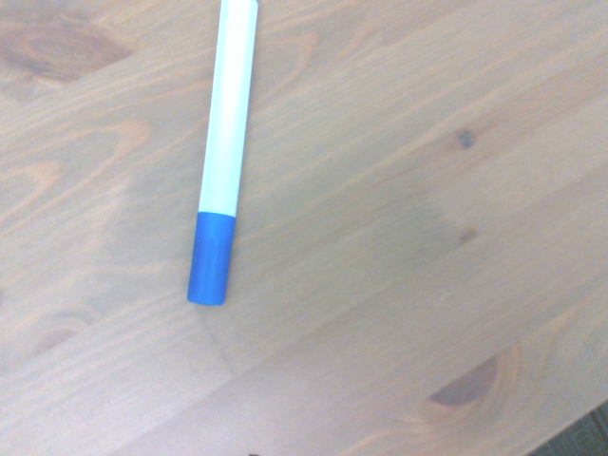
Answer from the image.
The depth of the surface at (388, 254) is 240 mm.
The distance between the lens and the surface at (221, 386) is 225 mm.
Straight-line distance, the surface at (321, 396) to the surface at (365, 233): 68 mm.
